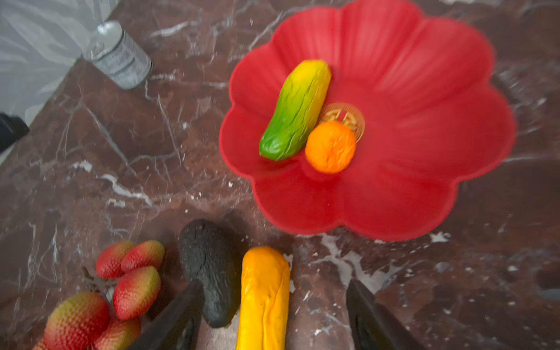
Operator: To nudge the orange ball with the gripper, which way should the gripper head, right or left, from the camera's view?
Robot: Right
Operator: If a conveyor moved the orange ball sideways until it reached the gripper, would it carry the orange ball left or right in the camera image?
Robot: Left
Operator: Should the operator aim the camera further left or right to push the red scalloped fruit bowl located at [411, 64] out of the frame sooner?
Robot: Left
